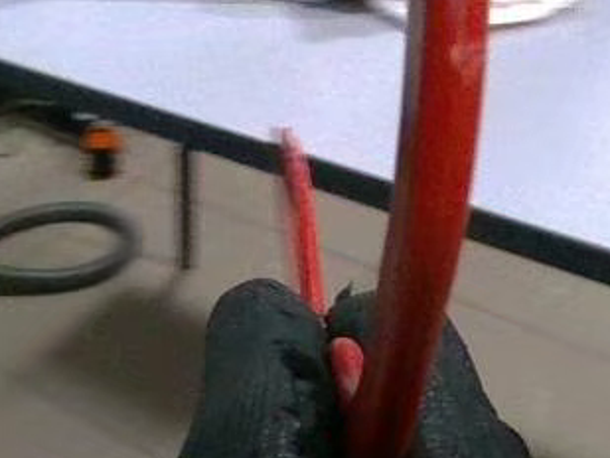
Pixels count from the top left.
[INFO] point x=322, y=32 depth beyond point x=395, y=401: 41.2 centimetres
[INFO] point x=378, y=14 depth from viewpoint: 49.0 centimetres
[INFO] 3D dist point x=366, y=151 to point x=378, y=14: 15.0 centimetres
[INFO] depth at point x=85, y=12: 48.6 centimetres
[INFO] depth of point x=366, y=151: 37.3 centimetres
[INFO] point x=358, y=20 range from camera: 48.4 centimetres
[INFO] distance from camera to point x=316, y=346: 7.4 centimetres
